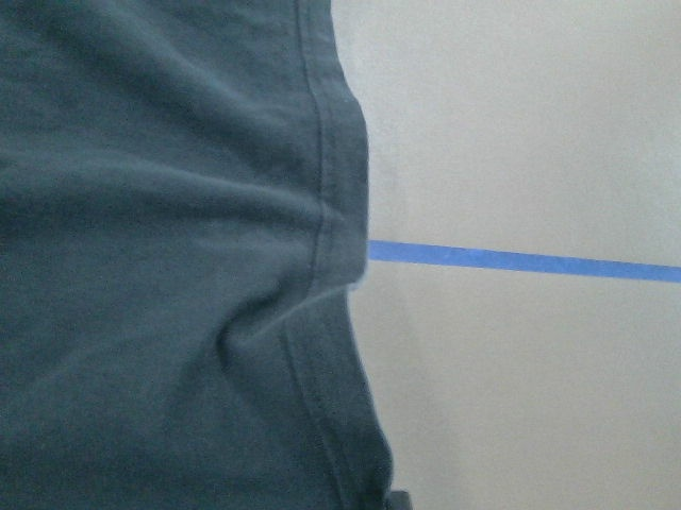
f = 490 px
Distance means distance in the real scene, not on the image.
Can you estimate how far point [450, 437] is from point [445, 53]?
The distance of point [445, 53] from point [450, 437] is about 21.5 centimeters.
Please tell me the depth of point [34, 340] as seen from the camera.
Point [34, 340] is at a depth of 16.4 centimeters.
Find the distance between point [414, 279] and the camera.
The camera is separated from point [414, 279] by 23.2 centimeters.
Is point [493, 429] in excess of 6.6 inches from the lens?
Yes
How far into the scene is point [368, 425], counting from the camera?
Measured from the camera, point [368, 425] is 17.3 centimeters away.
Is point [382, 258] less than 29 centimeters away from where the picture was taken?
Yes
